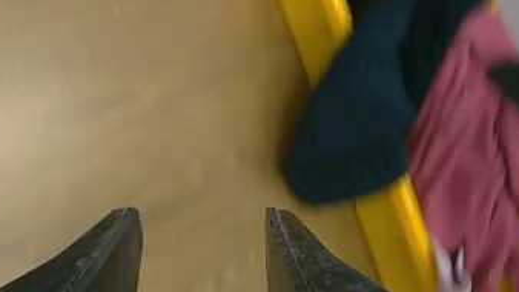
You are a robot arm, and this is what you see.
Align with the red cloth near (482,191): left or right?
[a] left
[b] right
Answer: [b] right
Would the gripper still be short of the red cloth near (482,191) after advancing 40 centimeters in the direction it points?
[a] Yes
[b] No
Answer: [b] No
